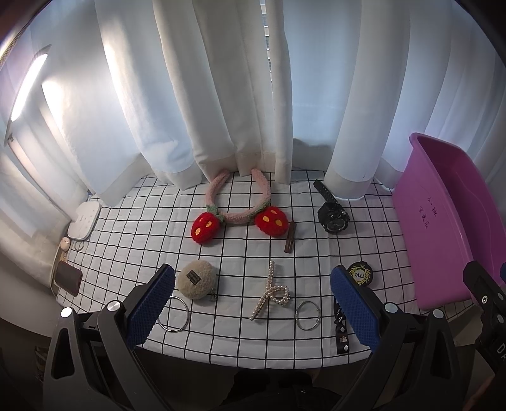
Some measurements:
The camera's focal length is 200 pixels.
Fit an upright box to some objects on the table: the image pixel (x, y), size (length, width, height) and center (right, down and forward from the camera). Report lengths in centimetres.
- pearl hair clip: [270, 290], [11.1, 5.3, 3.1], [3.7, 15.2, 31.1] cm
- pink strawberry headband: [204, 228], [19.0, 17.7, 3.6], [-3.0, -0.4, 42.6] cm

